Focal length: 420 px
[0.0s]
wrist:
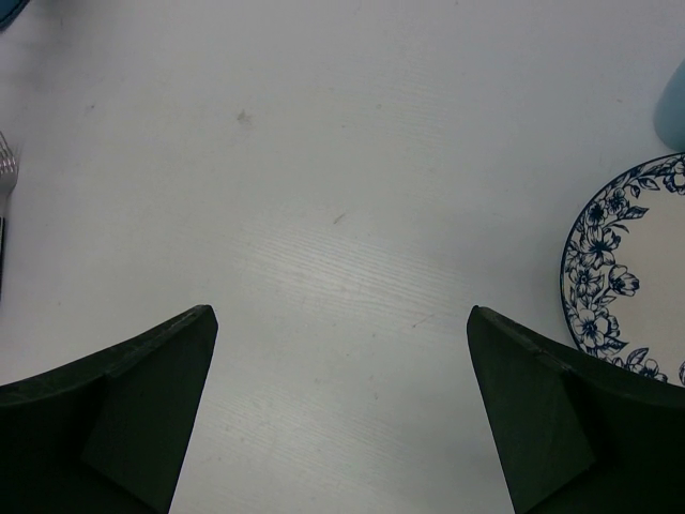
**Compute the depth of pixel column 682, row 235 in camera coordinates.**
The z-distance from the camera to pixel column 682, row 235 is 0.329 meters.

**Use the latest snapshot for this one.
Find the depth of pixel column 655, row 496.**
The scene depth at pixel column 655, row 496 is 0.062 meters.

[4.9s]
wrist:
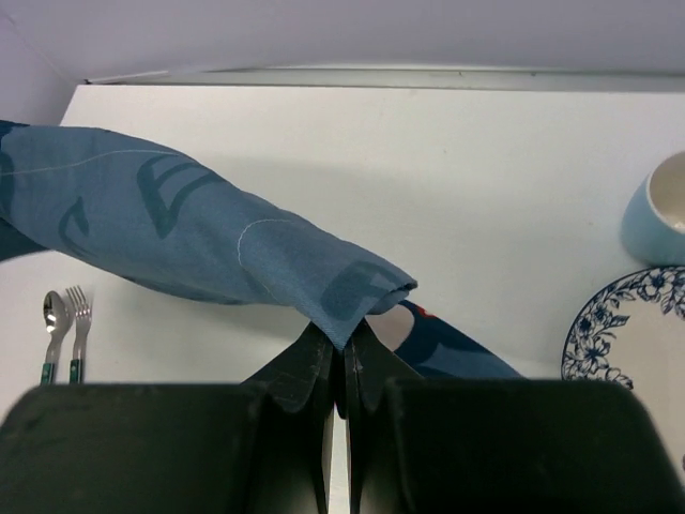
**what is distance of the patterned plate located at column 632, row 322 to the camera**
The patterned plate located at column 632, row 322 has a depth from the camera of 0.397 meters.

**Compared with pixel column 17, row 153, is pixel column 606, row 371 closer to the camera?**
No

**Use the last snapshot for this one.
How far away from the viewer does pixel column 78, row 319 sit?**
The distance from the camera to pixel column 78, row 319 is 0.579 meters.

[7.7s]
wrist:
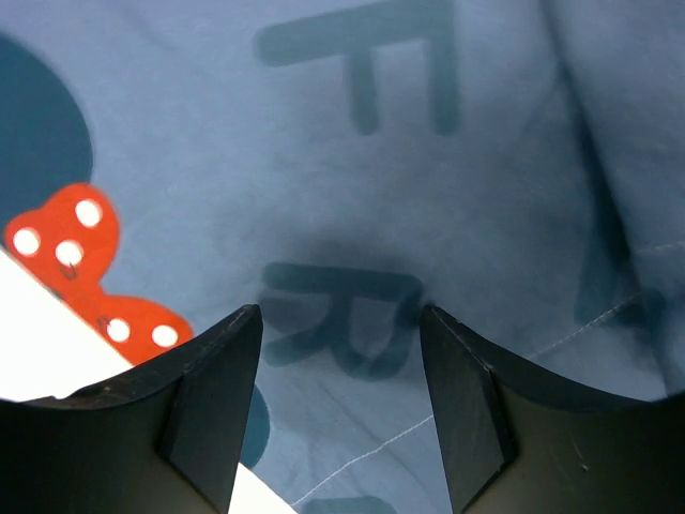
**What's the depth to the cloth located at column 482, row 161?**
The distance from the camera to the cloth located at column 482, row 161 is 0.124 meters.

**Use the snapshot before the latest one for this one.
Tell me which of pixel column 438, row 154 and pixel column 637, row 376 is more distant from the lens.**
Depth comparison of pixel column 438, row 154 and pixel column 637, row 376: the farther is pixel column 438, row 154.

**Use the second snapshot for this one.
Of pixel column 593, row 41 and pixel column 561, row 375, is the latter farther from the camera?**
No

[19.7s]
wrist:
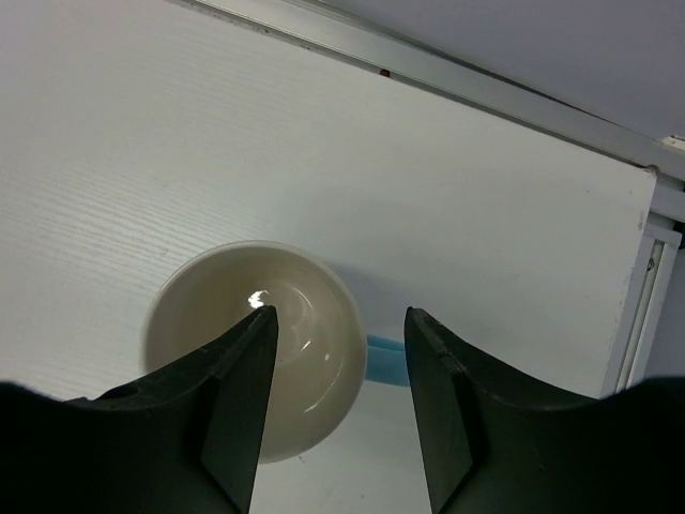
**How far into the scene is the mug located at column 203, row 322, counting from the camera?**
From the viewpoint of this photo, the mug located at column 203, row 322 is 0.180 meters away.

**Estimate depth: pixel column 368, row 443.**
The camera sees pixel column 368, row 443 at a depth of 0.259 meters.

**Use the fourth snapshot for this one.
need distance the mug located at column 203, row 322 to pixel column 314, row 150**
The direct distance between the mug located at column 203, row 322 and pixel column 314, row 150 works out to 0.134 meters.

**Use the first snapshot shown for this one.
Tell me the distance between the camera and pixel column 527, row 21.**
Pixel column 527, row 21 appears at a camera distance of 0.395 meters.

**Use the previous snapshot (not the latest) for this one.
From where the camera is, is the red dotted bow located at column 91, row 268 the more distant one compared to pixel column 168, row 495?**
Yes

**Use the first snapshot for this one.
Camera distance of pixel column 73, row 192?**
Measured from the camera, pixel column 73, row 192 is 0.461 meters away.

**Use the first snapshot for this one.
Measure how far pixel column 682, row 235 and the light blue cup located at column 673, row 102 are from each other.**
Pixel column 682, row 235 and the light blue cup located at column 673, row 102 are 0.102 meters apart.

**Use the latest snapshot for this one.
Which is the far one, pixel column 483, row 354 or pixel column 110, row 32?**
Ranking pixel column 483, row 354 and pixel column 110, row 32 by depth, the farther comes out as pixel column 110, row 32.

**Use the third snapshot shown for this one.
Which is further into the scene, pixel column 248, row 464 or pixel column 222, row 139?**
Between pixel column 222, row 139 and pixel column 248, row 464, the one that lies farther from the camera is pixel column 248, row 464.

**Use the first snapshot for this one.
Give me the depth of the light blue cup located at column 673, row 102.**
Relative to the camera, the light blue cup located at column 673, row 102 sits at a depth of 0.318 meters.

